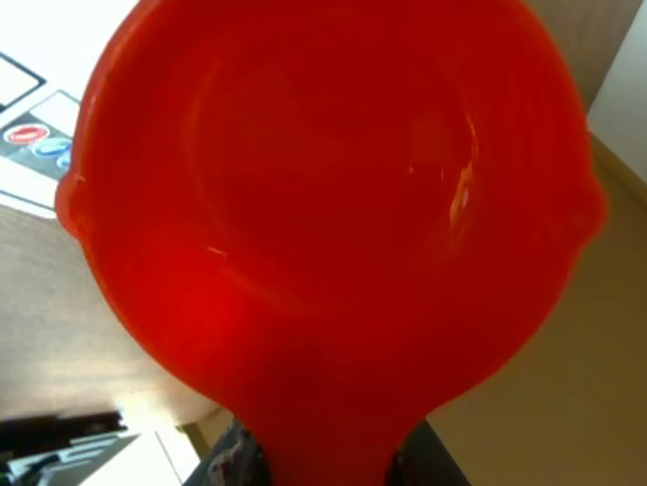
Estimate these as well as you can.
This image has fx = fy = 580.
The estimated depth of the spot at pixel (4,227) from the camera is 285 mm.
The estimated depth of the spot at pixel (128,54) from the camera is 66 mm.
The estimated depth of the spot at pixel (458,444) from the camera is 869 mm.
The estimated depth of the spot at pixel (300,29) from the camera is 68 mm.
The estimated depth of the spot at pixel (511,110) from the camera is 66 mm.
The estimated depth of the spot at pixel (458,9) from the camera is 64 mm.
